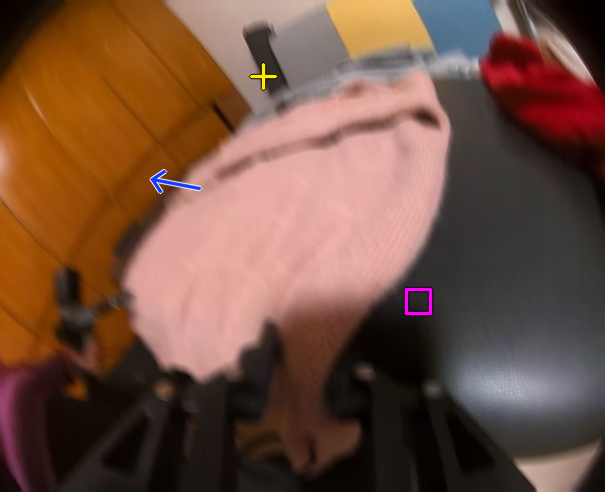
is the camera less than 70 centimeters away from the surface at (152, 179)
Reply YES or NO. NO
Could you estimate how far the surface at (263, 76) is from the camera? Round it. 102 centimeters
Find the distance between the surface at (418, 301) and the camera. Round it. 13 centimeters
